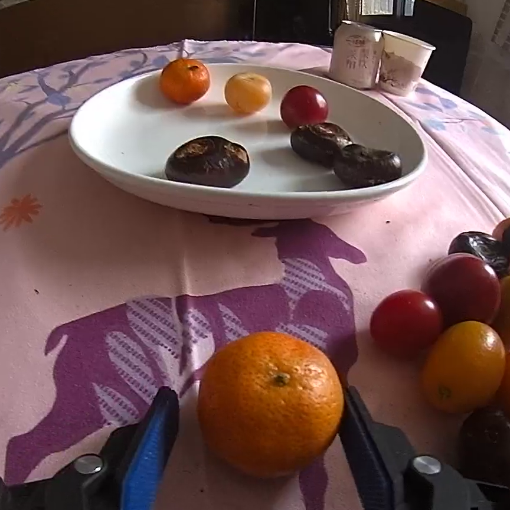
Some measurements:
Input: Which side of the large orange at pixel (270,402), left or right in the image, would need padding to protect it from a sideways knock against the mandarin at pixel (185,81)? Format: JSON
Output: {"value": "left"}
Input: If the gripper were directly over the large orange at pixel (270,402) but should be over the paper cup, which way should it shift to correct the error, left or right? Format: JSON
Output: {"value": "right"}
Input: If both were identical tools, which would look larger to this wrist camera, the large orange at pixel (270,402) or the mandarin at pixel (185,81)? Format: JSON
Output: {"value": "the large orange"}
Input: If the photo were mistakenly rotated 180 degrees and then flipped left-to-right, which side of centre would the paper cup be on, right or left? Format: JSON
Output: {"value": "right"}
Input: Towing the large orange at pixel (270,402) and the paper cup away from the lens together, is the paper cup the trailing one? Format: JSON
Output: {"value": "no"}
